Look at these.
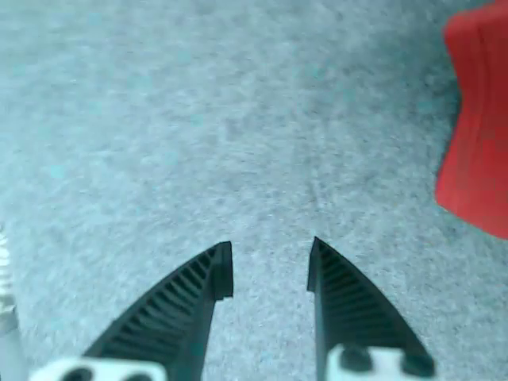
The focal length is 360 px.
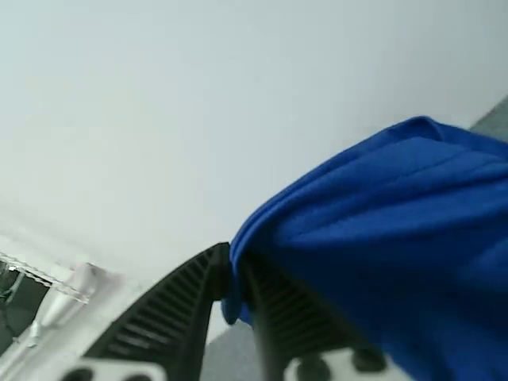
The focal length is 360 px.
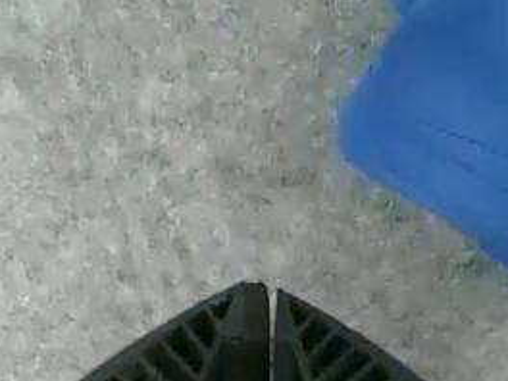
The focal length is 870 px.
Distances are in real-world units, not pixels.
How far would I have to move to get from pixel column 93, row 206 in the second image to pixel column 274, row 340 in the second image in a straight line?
about 47.5cm
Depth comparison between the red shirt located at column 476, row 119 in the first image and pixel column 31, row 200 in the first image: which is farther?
pixel column 31, row 200 in the first image
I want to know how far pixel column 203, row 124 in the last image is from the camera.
about 24.5cm
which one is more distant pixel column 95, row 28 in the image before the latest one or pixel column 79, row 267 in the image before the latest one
pixel column 79, row 267 in the image before the latest one
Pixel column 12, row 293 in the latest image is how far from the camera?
about 26.2cm
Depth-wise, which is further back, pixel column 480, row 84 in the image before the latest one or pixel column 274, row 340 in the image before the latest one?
pixel column 480, row 84 in the image before the latest one
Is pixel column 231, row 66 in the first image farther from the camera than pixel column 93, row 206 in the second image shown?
no
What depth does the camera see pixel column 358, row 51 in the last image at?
about 23.6cm
